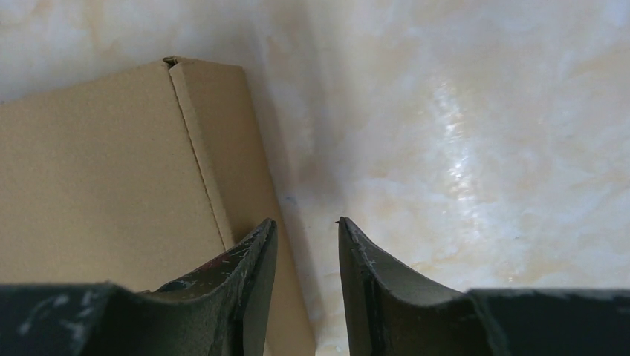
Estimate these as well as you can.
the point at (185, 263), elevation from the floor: 6cm
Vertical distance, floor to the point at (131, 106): 6cm
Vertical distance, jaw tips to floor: 4cm
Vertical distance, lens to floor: 17cm
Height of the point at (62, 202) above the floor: 6cm
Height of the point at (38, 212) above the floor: 6cm
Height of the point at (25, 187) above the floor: 6cm
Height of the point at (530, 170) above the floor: 0cm
